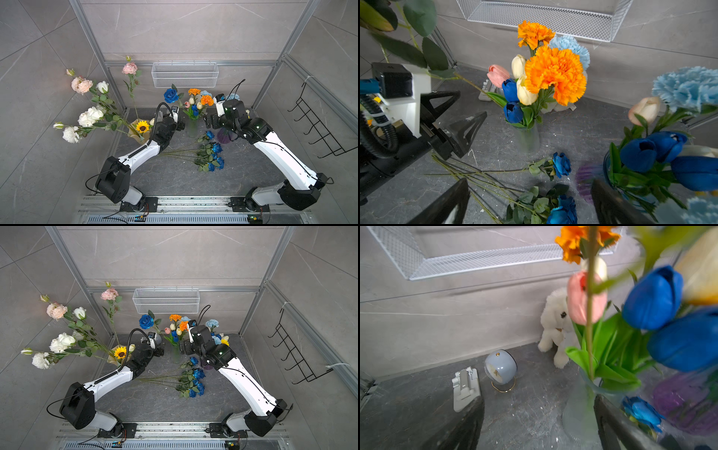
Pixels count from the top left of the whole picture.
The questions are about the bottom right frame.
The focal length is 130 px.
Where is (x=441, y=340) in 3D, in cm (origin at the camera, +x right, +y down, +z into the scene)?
(-32.8, 2.3, 42.1)

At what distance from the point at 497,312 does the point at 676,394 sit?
50.4 centimetres

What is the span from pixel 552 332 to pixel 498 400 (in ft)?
0.78

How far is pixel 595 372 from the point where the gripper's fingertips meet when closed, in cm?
9.1

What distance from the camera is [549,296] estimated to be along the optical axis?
0.33 meters

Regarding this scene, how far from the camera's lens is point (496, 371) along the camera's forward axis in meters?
0.32

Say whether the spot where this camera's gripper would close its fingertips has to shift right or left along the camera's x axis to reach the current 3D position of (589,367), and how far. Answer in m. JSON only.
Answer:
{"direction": "right", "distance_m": 0.056}

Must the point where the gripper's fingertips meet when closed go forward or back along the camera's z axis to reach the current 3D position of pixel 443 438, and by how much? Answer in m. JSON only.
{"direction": "back", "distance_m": 0.036}

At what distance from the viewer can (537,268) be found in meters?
0.38

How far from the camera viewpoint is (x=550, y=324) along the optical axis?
0.35 metres

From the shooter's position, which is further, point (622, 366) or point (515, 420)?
point (515, 420)

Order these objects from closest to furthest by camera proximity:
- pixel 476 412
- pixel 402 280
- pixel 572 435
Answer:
pixel 476 412 → pixel 572 435 → pixel 402 280

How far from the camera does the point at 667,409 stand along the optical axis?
0.951ft

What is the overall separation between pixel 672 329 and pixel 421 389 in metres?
0.56

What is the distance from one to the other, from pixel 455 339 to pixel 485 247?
0.30 metres

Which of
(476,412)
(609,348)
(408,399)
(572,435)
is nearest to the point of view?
(476,412)

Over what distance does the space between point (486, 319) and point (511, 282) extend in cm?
14.4

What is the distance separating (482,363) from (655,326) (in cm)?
45.6

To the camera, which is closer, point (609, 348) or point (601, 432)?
point (601, 432)

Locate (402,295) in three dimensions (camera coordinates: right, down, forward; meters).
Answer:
(-0.352, -0.092, 0.322)

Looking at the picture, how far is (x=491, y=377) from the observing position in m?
0.35

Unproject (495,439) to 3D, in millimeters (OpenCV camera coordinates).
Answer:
(-98, 225, 283)

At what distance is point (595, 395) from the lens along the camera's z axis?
0.18 meters

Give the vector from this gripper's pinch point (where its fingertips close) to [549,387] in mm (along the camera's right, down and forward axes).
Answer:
(31, 99, 270)

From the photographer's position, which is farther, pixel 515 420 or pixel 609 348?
pixel 515 420

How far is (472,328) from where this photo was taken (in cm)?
43.1

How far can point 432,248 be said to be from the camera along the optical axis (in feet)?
0.94
